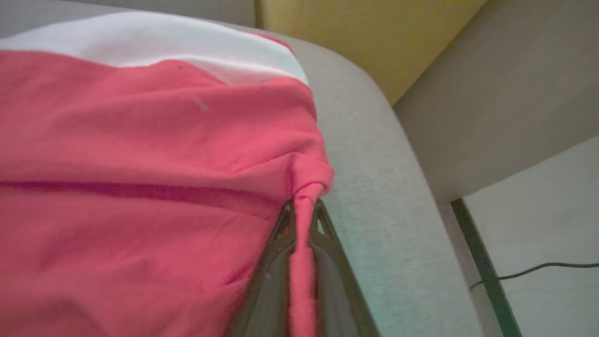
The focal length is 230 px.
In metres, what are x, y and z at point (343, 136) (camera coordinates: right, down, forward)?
(0.036, -0.043, 0.194)

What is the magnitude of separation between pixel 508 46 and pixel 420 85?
0.158 m

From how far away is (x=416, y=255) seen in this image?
0.163 metres

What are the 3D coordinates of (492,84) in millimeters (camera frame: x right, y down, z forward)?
(300, -161, 348)

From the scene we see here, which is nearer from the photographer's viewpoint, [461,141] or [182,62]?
[182,62]

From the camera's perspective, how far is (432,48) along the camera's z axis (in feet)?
1.247

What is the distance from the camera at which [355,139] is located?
19.8 cm

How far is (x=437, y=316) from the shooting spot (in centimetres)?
14.6

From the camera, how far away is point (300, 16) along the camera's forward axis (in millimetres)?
321

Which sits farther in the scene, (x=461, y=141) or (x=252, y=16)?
(x=461, y=141)

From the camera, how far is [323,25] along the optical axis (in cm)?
32.1

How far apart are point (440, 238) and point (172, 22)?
0.283m

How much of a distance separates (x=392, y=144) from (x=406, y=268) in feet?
0.379

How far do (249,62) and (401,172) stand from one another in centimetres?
16.0

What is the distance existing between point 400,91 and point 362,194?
38.1cm

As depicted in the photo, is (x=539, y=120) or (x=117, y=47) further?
(x=539, y=120)

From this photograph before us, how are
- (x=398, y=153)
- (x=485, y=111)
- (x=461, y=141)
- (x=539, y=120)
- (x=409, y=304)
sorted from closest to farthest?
1. (x=409, y=304)
2. (x=398, y=153)
3. (x=539, y=120)
4. (x=485, y=111)
5. (x=461, y=141)

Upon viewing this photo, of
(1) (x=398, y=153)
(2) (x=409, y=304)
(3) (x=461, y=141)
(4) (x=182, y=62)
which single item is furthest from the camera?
(3) (x=461, y=141)

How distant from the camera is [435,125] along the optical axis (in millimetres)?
447

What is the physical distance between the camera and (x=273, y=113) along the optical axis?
15.5cm

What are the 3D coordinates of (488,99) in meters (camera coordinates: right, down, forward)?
(0.299, -0.139, 0.355)

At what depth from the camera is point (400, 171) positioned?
20.2cm

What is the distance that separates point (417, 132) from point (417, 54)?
15.8cm
